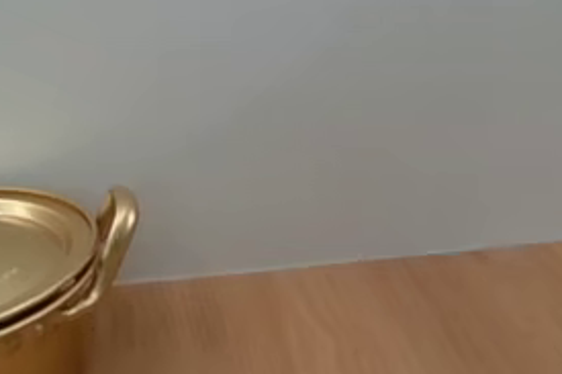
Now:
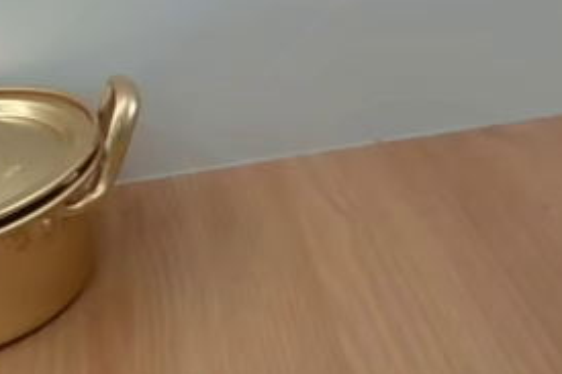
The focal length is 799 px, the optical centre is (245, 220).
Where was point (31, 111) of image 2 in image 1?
[31, 213]
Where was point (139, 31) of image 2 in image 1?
[141, 142]
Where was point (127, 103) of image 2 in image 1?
[127, 213]
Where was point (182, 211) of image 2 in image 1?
[171, 318]
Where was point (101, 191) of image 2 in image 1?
[94, 298]
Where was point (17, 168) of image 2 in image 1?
[14, 271]
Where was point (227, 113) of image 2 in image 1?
[220, 223]
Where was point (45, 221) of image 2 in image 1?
[39, 327]
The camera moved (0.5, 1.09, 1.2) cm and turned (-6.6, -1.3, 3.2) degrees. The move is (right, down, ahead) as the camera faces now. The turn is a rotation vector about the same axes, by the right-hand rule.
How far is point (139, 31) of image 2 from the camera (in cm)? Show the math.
Same point in image 1: (141, 142)
Lens distortion: small
Without the rotation = (141, 142) rotated by (6.6, 1.3, -3.2) degrees = (151, 54)
Shift in y = 54 - 31 = 23 px
Pixels from centre = 54 - 220 = -166 px
Depth = (focal length * move down - pixels from centre * move ahead) / shift = (799 * 1.09 - (-166) * 1.2) / 23 = (870.91 - (-199.2)) / 23 = 1070.11 / 23 = 46.5 cm
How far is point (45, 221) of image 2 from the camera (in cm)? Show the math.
Same point in image 1: (39, 327)
Lens distortion: small
Without the rotation = (39, 327) rotated by (6.6, 1.3, -3.2) degrees = (64, 245)
Shift in y = 245 - 221 = 24 px
Pixels from centre = 245 - 220 = 25 px
Depth = (focal length * move down - pixels from centre * move ahead) / shift = (799 * 1.09 - 25 * 1.2) / 24 = (870.91 - 30) / 24 = 840.91 / 24 = 35.0 cm
